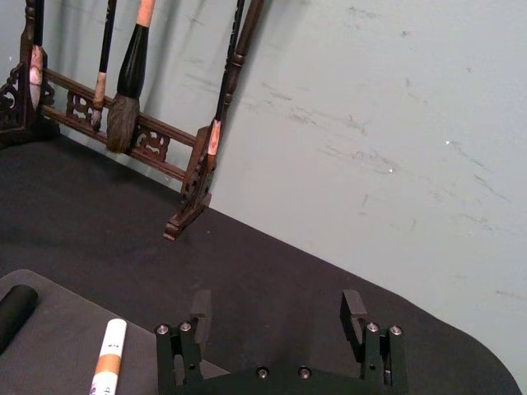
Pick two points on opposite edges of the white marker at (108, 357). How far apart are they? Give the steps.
True span ~ 1.4 cm
Opposite edges: (100, 355), (120, 360)
Span in the image = sqrt((120 - 100)**2 + (360 - 355)**2) = 21 px
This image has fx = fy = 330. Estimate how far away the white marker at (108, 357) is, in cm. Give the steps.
Distance from the camera = focal length * true span / span in the image = 330 * 1.4 / 21 = 22.0 cm
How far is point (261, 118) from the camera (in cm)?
38.8
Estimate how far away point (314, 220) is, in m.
0.412
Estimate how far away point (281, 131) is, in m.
0.386
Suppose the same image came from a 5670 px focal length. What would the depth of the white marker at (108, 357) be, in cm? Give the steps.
Distance from the camera = focal length * true span / span in the image = 5670 * 1.4 / 21 = 378.0 cm
